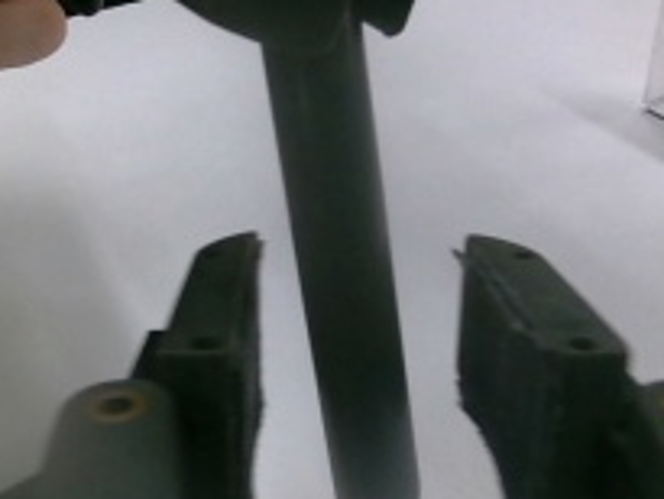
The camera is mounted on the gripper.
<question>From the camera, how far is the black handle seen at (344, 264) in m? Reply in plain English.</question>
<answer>Estimated at 0.084 m.</answer>
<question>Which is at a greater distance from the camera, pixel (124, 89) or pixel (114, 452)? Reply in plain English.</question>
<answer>pixel (124, 89)</answer>
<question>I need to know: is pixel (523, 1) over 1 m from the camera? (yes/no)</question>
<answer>No</answer>
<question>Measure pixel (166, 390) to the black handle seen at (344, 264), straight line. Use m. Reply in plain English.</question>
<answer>Around 0.025 m, point to point.</answer>
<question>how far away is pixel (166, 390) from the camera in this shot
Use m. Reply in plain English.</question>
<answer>About 0.072 m.</answer>
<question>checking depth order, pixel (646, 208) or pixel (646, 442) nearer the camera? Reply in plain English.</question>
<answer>It's pixel (646, 442).</answer>
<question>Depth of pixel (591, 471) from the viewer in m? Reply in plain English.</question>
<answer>Its depth is about 0.076 m.</answer>
